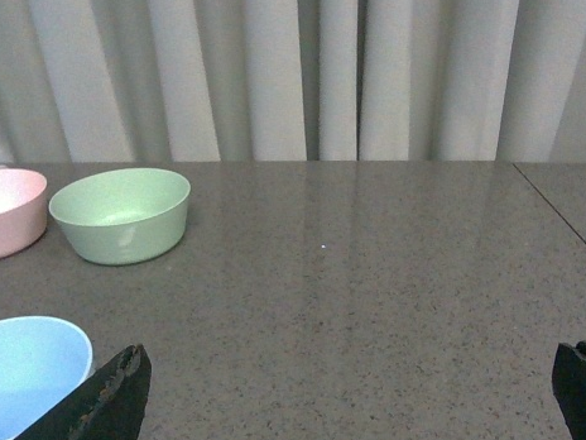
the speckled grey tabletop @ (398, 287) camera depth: 0.389 m
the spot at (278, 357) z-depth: 0.322 m
